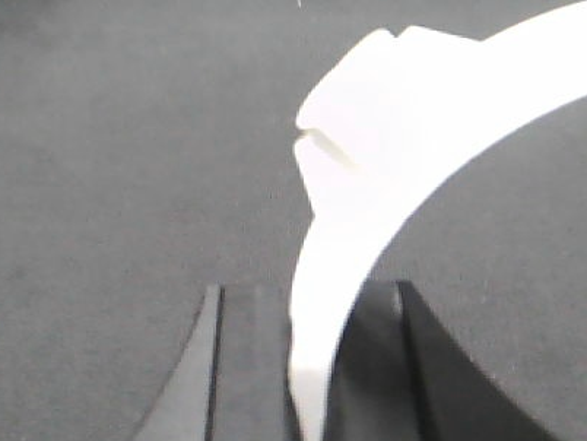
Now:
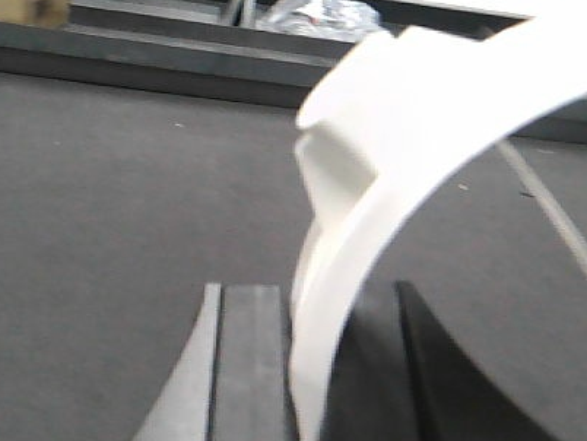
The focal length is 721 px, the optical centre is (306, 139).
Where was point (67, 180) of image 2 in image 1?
[183, 100]
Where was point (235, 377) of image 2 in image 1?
moved
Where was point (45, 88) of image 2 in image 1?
out of view
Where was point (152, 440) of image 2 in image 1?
on the gripper
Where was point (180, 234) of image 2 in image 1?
hidden
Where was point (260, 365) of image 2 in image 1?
moved
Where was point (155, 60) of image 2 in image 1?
out of view
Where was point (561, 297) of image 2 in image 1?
out of view
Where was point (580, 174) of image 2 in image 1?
out of view
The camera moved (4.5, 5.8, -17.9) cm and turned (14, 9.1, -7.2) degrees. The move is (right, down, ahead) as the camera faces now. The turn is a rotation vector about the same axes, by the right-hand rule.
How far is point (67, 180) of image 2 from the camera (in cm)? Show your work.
Match in image 1: (183, 100)
Lens distortion: small
Without the rotation = (183, 100) rotated by (-14, -9.1, 7.2) degrees = (53, 256)
Parallax in y = 256 - 180 = 76 px
Pixels from centre = 256 - 139 = 117 px
Depth = (focal length · move down - pixels from centre · move ahead) / parallax = (721 · 5.8 - 117 · (-17.9)) / 76 = (4181.8 - (-2094.3)) / 76 = 6276.1 / 76 = 82.6 cm
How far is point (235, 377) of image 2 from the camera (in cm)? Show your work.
Match in image 1: it moved, so can't triangulate
Depth by eye ≈ 8.7 cm
